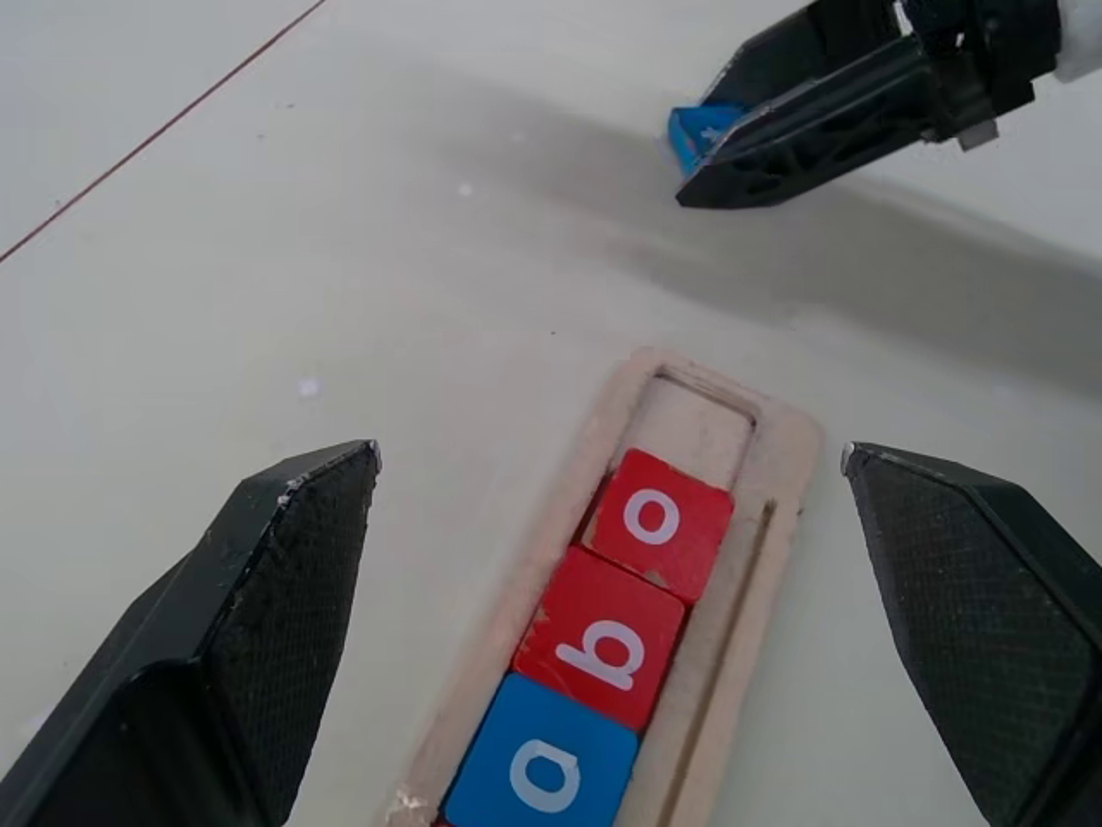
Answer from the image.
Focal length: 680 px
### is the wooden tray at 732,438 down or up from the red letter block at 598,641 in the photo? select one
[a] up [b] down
a

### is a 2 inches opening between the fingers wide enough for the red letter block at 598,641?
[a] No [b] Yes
b

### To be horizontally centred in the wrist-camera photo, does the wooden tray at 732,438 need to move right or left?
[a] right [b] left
b

